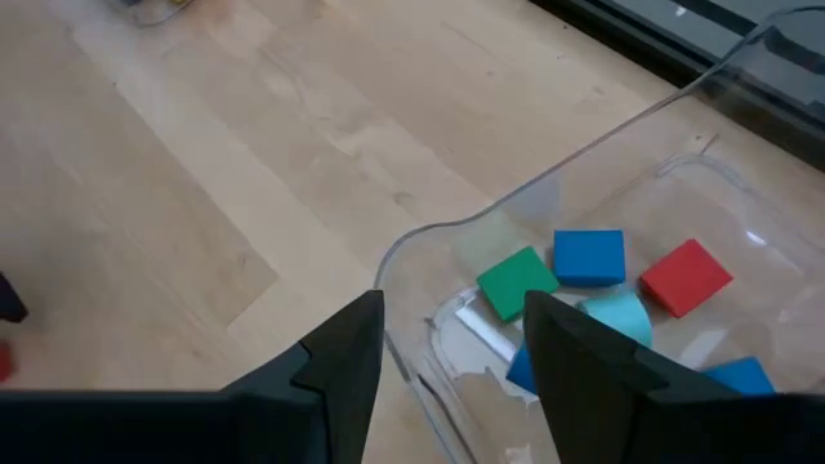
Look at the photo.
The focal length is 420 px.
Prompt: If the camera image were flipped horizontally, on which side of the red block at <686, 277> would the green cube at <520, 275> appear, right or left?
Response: right

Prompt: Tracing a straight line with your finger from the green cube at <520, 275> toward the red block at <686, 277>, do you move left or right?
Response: right

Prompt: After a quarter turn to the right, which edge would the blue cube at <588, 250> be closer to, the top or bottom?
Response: bottom

